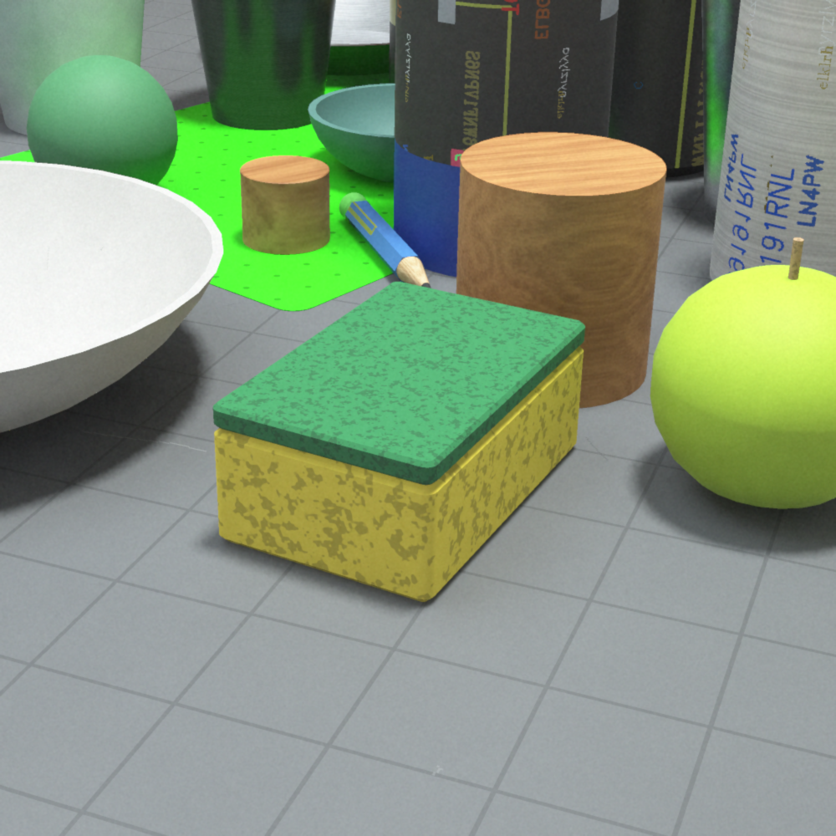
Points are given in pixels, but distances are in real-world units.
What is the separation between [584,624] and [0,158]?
1.301 feet

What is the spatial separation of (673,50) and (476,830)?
397 mm

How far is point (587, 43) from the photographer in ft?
1.613

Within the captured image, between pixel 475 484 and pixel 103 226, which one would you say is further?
pixel 103 226

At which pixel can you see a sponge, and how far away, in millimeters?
(398,436), 337 millimeters

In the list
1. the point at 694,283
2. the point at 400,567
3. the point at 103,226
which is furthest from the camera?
the point at 694,283

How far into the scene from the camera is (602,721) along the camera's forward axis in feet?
1.010

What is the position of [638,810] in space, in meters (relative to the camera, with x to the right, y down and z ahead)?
(0.042, 0.075, 0.285)

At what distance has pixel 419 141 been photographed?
511 mm

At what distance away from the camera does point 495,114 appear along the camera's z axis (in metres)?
0.493

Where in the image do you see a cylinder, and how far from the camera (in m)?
(285, 205), 0.530 m

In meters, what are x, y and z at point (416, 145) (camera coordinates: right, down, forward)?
(0.000, -0.093, 0.513)

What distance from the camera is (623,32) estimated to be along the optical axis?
594 mm

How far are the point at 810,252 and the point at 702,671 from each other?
0.647 ft

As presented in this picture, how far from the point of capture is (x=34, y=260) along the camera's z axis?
1.611 ft

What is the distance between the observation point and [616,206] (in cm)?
40.9

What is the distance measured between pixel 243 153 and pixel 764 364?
347mm

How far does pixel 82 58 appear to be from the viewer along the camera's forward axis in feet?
1.841

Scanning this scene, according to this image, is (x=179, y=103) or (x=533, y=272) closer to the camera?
(x=533, y=272)
